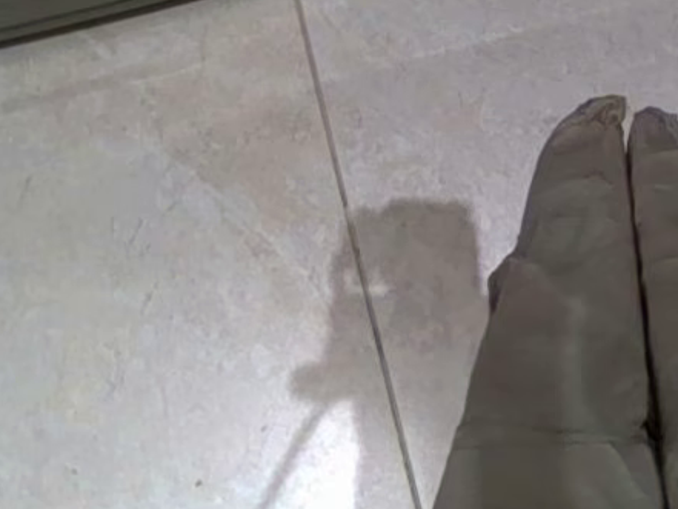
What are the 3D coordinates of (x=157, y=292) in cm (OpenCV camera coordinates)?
(-10.9, 2.2, 67.0)

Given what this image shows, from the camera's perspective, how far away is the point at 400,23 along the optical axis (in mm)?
663

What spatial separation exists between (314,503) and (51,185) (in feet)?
0.86

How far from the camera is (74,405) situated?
0.67 metres

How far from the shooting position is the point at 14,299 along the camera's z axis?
68.5cm

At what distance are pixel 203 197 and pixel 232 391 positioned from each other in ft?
0.41

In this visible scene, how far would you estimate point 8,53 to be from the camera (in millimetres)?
703

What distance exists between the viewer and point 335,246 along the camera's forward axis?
654mm

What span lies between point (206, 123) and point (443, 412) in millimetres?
240

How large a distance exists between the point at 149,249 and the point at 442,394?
0.21 meters

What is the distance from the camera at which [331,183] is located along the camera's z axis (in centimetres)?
65.9

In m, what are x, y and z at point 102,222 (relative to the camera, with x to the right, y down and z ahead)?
(-0.145, -0.022, 0.681)

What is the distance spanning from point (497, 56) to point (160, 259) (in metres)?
0.25

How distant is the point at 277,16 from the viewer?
0.68 m

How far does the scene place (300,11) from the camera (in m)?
0.68

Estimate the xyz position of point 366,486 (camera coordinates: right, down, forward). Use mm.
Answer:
(20, 140, 634)

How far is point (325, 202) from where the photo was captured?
25.91 inches

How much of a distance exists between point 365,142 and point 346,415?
17.3 centimetres
